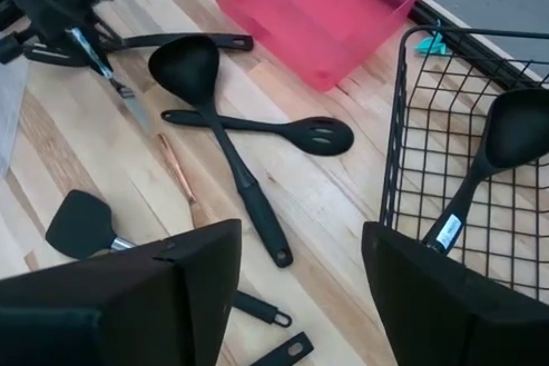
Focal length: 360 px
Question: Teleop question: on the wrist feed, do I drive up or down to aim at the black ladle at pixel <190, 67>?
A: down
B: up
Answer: B

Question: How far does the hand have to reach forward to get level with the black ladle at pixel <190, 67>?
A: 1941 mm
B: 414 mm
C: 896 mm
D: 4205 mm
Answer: B

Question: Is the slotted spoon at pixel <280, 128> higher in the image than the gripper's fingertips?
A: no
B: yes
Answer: B

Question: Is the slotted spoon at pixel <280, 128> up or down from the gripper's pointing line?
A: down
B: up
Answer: A

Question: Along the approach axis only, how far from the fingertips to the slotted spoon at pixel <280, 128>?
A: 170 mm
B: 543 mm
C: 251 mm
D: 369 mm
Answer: D

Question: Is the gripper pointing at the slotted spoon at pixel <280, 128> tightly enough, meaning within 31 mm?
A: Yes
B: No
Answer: B

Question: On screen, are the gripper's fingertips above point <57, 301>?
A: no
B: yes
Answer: B

